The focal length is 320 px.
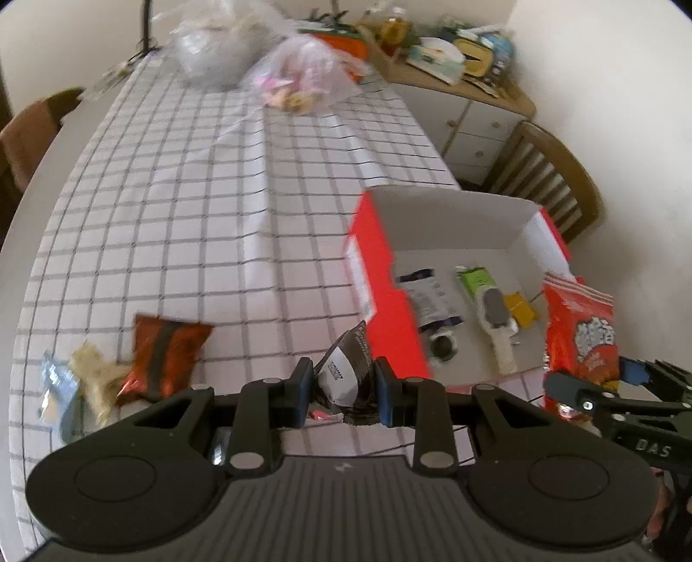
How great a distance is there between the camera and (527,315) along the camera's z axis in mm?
382

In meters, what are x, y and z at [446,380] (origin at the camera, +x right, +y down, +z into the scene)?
(0.118, 0.104, 0.344)

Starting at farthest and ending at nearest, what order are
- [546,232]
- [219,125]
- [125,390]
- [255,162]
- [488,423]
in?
[219,125], [255,162], [546,232], [125,390], [488,423]

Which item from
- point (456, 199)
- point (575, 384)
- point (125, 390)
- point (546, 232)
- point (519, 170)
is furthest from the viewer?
point (519, 170)

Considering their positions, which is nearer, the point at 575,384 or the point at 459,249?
the point at 575,384

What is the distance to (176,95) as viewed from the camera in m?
0.54

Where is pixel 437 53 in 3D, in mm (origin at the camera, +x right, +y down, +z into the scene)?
(281, -697, 745)

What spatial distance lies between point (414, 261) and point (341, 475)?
1.262 ft

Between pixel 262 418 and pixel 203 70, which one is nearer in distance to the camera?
pixel 262 418

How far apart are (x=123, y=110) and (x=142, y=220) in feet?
1.19

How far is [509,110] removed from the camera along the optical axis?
0.87 meters

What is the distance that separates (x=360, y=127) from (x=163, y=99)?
425 mm

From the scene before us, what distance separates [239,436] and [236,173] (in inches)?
17.57

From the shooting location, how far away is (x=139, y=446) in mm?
58

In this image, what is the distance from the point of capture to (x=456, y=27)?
81.6 centimetres

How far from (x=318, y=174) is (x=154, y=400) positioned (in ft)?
1.26

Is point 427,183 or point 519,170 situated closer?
point 427,183

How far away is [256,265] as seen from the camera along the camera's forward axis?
0.36m

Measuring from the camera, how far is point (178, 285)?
0.33 meters

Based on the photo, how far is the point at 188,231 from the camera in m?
0.37

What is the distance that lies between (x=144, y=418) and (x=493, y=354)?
1.289 ft

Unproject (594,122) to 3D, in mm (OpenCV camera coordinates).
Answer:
(782, -515, 676)

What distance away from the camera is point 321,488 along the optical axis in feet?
0.17
